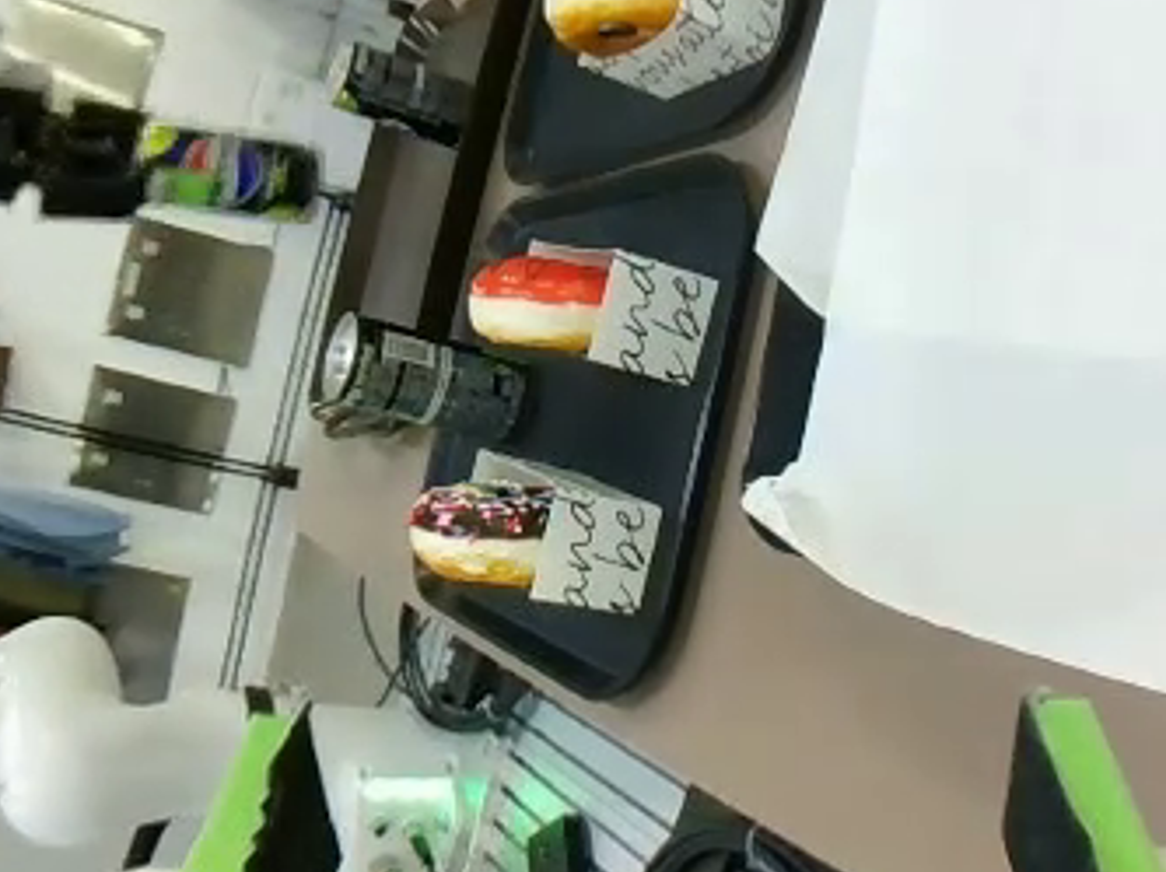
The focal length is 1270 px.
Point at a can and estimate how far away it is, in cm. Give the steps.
Position in the image: (383, 379)
Edges: (319, 363), (514, 422)
Apparent span = √((514 − 319)² + (422 − 363)²) = 204 px
Actual span ≈ 12.1 cm
Distance = focal length × actual span / apparent span = 1270 × 12.1 / 204 = 75.3 cm
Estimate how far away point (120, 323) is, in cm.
380.9
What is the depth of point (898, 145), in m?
0.45
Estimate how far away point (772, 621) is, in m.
0.49
